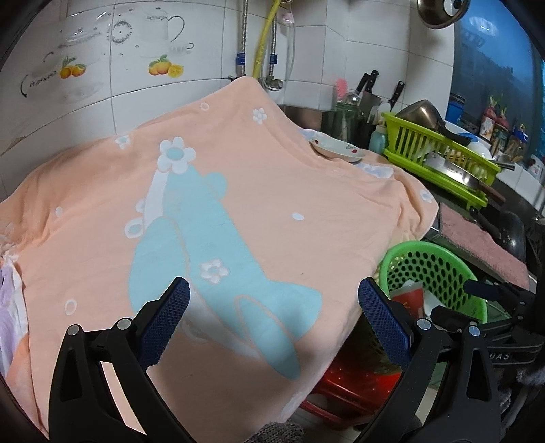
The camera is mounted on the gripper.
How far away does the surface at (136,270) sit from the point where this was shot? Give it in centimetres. 23.5 cm or so.
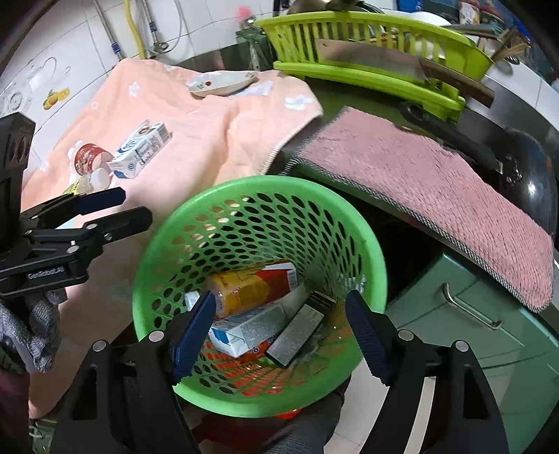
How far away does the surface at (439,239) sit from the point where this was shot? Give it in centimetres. 17.1 cm or so.
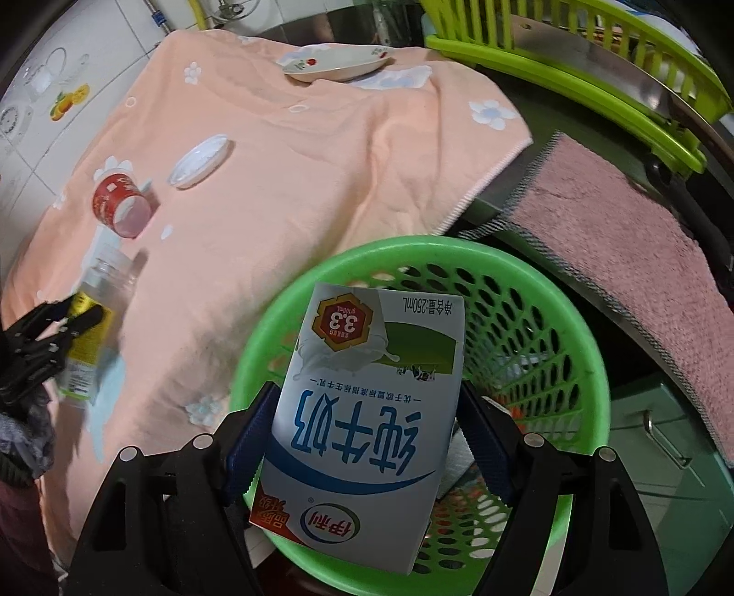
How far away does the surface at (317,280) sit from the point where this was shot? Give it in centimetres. 21.4 cm or so.
